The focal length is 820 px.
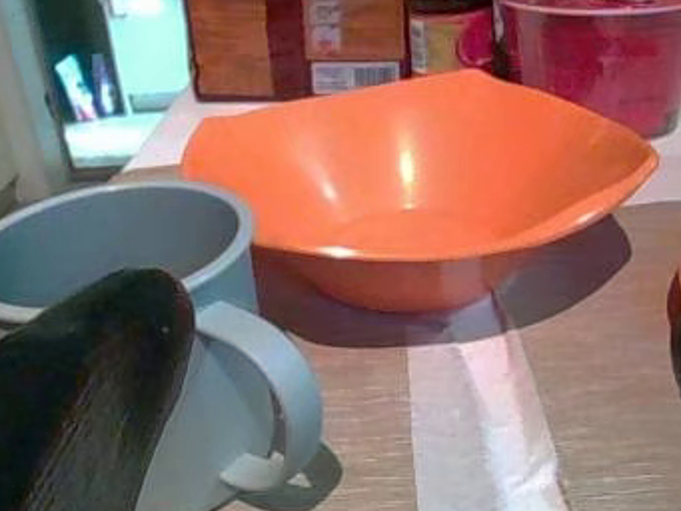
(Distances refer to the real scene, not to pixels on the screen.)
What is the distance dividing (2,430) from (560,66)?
0.444m

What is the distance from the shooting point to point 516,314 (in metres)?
0.325

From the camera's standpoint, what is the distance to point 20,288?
242 millimetres

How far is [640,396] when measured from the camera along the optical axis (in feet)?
0.904

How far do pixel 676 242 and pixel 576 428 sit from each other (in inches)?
5.46

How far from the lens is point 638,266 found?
1.144 ft

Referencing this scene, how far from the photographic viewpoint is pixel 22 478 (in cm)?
6.4

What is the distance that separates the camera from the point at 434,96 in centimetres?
42.0

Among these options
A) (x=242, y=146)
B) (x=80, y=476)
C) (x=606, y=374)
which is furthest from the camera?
(x=242, y=146)

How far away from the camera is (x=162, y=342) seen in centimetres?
9.8

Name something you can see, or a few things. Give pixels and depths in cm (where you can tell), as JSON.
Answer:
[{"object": "grey mug", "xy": [204, 416]}, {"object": "orange bowl", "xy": [414, 176], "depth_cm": 40.4}]

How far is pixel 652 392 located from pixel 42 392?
0.809 feet

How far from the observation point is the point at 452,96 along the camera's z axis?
1.370 feet

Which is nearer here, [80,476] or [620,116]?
[80,476]

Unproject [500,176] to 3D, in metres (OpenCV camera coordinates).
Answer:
(0.077, -0.038, 0.388)

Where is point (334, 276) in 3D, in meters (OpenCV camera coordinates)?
(-0.002, 0.008, 0.295)

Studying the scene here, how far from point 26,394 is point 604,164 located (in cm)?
30.4

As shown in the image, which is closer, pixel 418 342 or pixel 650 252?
pixel 418 342
